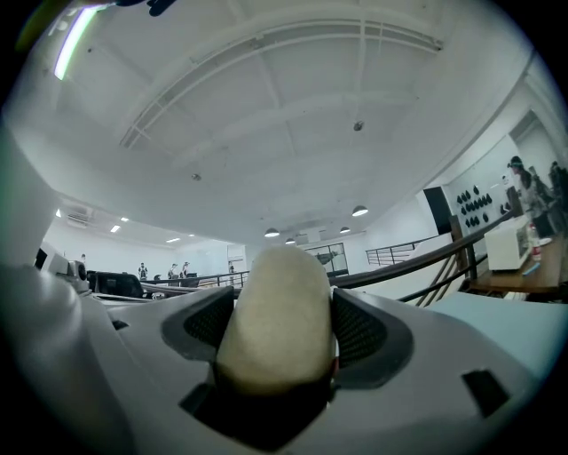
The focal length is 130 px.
Need depth of the spot at pixel [232, 186] from the camera. (in centimetres) Answer in a sentence.
Answer:
The distance between the lens and the spot at pixel [232, 186] is 341 cm.
Need depth of the spot at pixel [247, 107] from the camera. (in centimetres) Answer in a sentence.
Answer:
The distance between the lens and the spot at pixel [247, 107] is 176 cm.
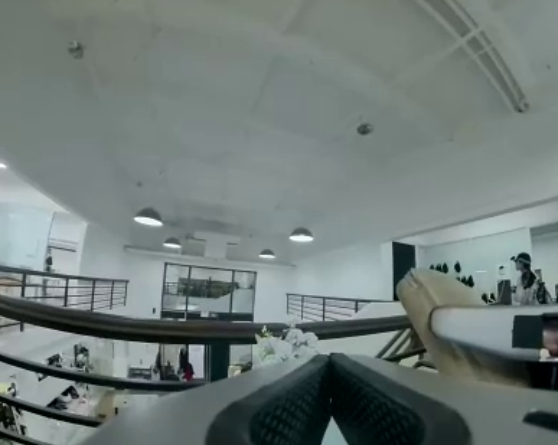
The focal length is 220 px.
Need depth of the spot at pixel [240, 362] from the camera. (in centimetres) Answer in a sentence.
Answer:
The distance between the lens and the spot at pixel [240, 362] is 672 cm.
Need depth of the spot at pixel [217, 275] from the camera. (in centimetres) Answer in a sentence.
Answer:
The distance between the lens and the spot at pixel [217, 275] is 723 cm.
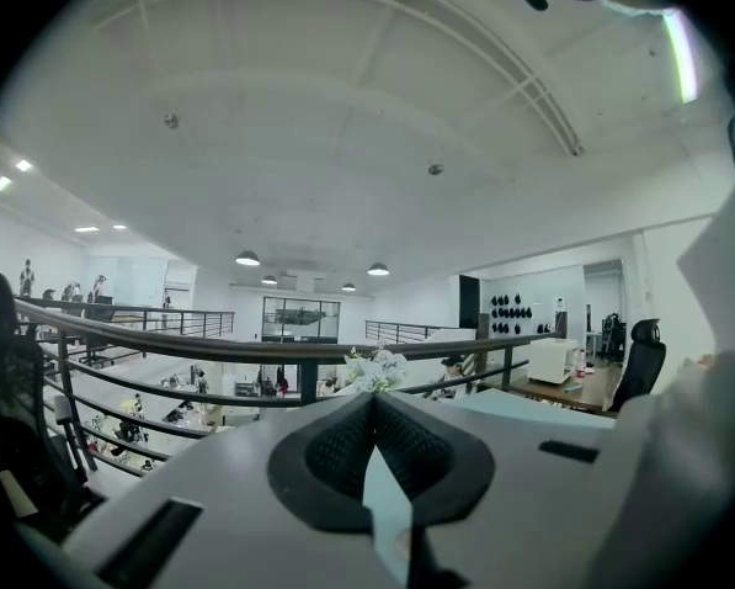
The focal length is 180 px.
Need depth of the spot at pixel [308, 375] from the camera. (in centimetres) Answer in a sentence.
Answer:
The distance between the lens and the spot at pixel [308, 375] is 67 cm.
Need depth of the spot at pixel [426, 201] from the camera. (in centimetres) Answer in a sentence.
Answer:
The distance between the lens and the spot at pixel [426, 201] is 321 cm.
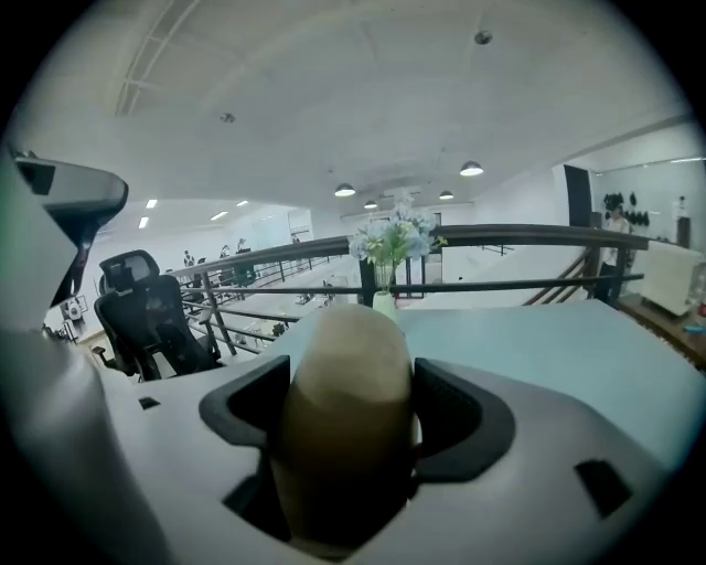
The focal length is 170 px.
Need depth of the spot at pixel [298, 161] from the camera. (in centimetres) Answer in a sentence.
Answer:
The distance between the lens and the spot at pixel [298, 161] is 346 cm.
Need depth of the spot at pixel [235, 359] from the camera. (in centimetres) Answer in a sentence.
Answer:
The distance between the lens and the spot at pixel [235, 359] is 127 cm.
